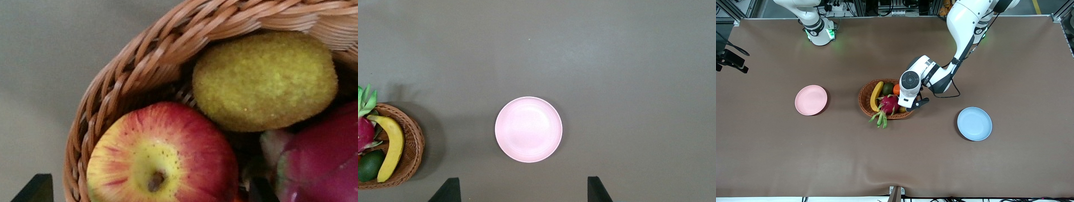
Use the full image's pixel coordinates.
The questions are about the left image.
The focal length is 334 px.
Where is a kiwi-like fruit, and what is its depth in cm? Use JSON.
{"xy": [264, 80], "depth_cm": 14.3}
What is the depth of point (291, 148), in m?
0.15
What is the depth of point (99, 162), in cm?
14.9
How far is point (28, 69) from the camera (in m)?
0.24
